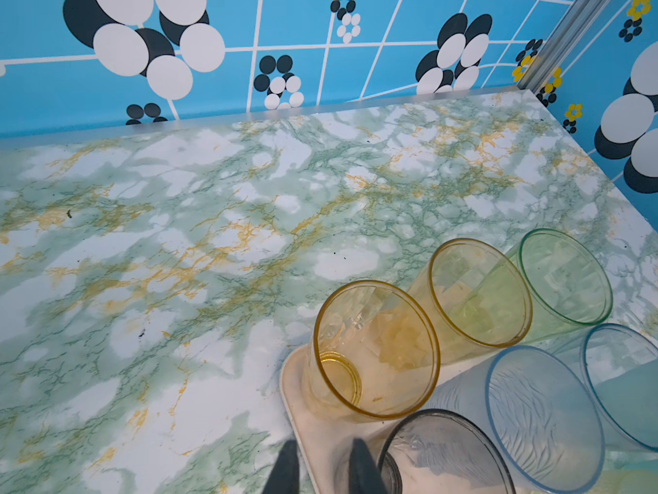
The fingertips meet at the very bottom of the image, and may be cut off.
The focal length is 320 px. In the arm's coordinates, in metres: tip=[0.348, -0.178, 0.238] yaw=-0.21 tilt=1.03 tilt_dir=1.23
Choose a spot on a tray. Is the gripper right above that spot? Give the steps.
Tray: pixel (323, 436)
Where the gripper would land: (263, 475)
Offset right in the picture ≈ 0.053 m
Offset up in the picture ≈ 0.029 m
Picture right, in the arm's axes = (cos(yaw), sin(yaw)) = (cos(-0.21), sin(-0.21)) = (0.978, -0.208)
Picture up, in the arm's axes = (-sin(yaw), cos(yaw)) = (0.208, 0.978)
Move = offset right × picture right + offset up × picture up = 0.053 × (0.978, -0.208) + 0.029 × (0.208, 0.978) = (0.058, 0.017) m
New position = tip + move = (0.348, -0.178) + (0.058, 0.017) = (0.406, -0.161) m
Distance to move = √(0.058² + 0.017²) = 0.060 m
Lined up (within 0.02 m)? 0.060 ≥ 0.02, so no
